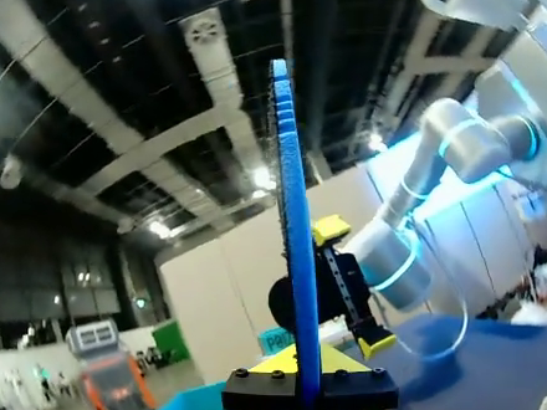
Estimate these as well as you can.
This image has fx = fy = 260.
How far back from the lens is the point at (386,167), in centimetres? 213.3 centimetres.
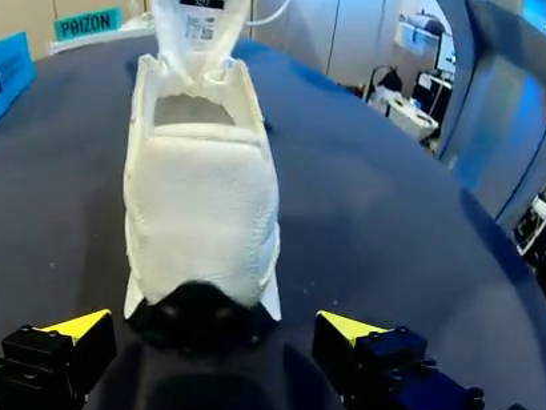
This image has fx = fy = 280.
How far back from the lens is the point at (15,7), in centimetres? 108.3 centimetres.
